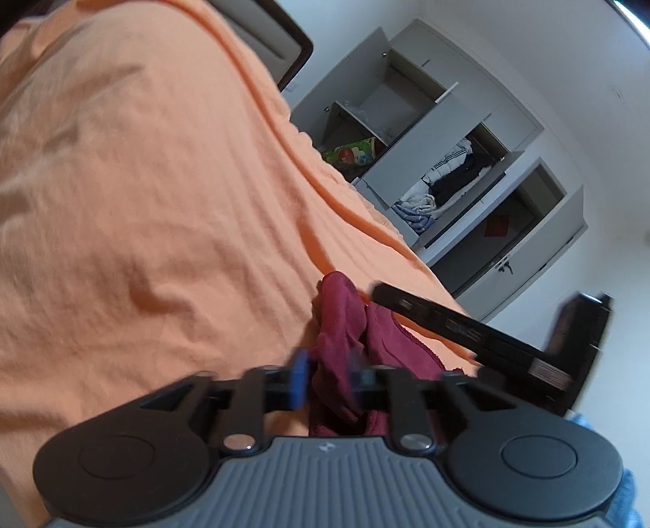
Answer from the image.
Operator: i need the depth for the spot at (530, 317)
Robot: 265.4 cm
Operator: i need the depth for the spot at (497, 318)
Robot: 278.8 cm
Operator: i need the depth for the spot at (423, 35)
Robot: 227.8 cm
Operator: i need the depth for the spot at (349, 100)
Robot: 299.6 cm
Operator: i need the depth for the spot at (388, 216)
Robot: 285.4 cm
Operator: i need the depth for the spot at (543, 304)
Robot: 257.7 cm
